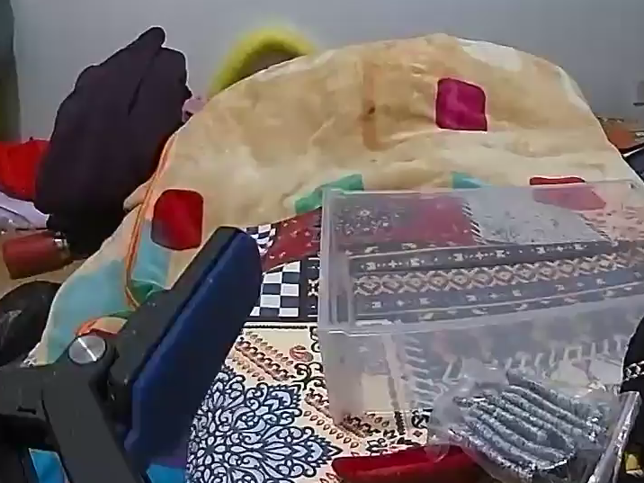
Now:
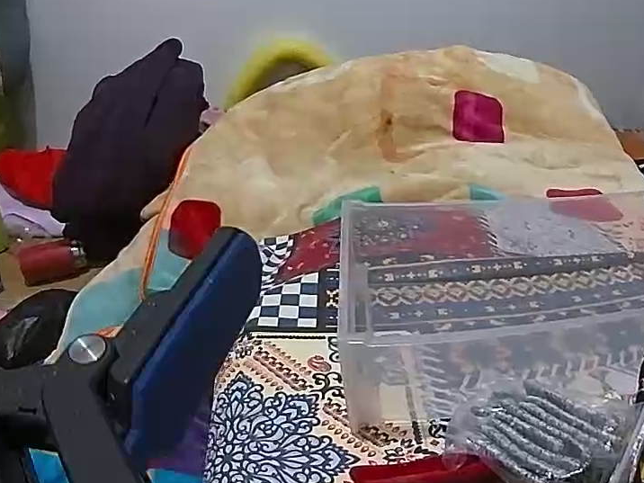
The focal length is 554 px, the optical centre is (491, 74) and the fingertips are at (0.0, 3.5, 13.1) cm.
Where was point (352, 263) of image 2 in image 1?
[333, 252]
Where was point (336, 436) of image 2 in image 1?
[318, 427]
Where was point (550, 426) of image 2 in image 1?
[533, 417]
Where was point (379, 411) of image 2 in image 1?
[361, 401]
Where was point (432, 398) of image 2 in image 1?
[414, 388]
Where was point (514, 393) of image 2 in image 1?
[496, 383]
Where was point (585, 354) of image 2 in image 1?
[569, 344]
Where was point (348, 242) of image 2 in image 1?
[329, 231]
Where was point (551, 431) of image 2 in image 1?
[535, 421]
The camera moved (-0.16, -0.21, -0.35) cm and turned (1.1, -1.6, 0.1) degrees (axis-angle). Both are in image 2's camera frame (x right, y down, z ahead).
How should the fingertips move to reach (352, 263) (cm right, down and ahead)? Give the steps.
Match in image 1: (333, 252)
Lens distortion: too large to triangulate
Depth by eye: about 32.8 cm
Right of the camera: about -8.8 cm
Down from the camera: about 11.9 cm
From the fingertips = (right, down, depth) - fingertips = (-8.8, 11.9, 32.8) - (0.0, 3.5, 13.1) = (-8.8, 8.4, 19.7) cm
Would the fingertips close on that exact spot? no
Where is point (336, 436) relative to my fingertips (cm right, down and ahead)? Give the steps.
Match in image 1: (318, 427)
Lens distortion: too large to triangulate
Depth by eye: about 25.9 cm
Right of the camera: about -8.9 cm
Down from the camera: about 20.8 cm
From the fingertips = (right, down, depth) - fingertips = (-8.9, 20.8, 25.9) - (0.0, 3.5, 13.1) = (-8.9, 17.3, 12.8) cm
Would the fingertips close on that exact spot? no
